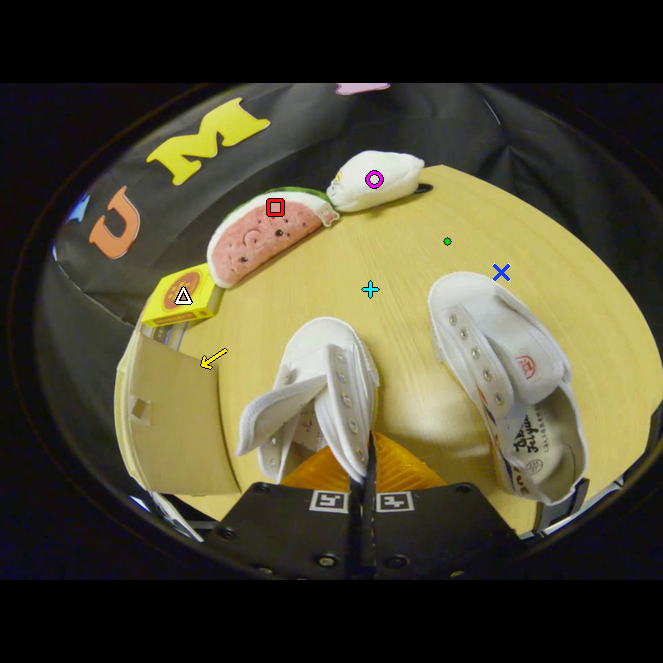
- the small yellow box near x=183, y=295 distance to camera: 45 cm
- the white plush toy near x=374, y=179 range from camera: 28 cm
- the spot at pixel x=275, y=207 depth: 34 cm
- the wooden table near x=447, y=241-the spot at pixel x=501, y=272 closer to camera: the spot at pixel x=501, y=272
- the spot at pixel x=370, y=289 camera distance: 27 cm
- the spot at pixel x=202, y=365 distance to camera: 31 cm
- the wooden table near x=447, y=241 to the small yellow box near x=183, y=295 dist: 57 cm
